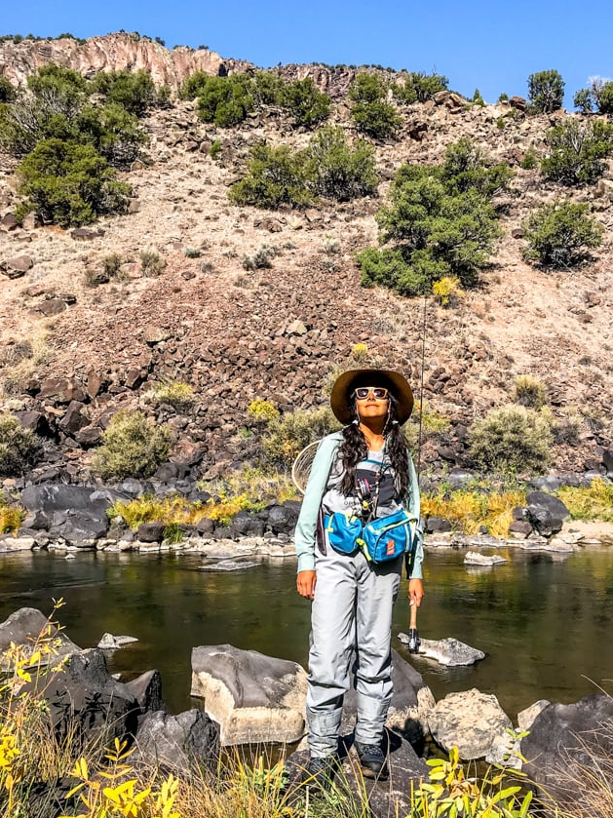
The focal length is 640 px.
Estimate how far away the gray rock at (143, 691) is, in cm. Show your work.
Edges: (140, 674), (158, 710)
Actual size ≈ 28.1 cm
Apparent size = sqrt((158 - 140)^2 + (710 - 674)^2) = 40 px
Distance from the camera = focal length * actual size / apparent size = 640 * 28.1 / 40 = 449.6 cm
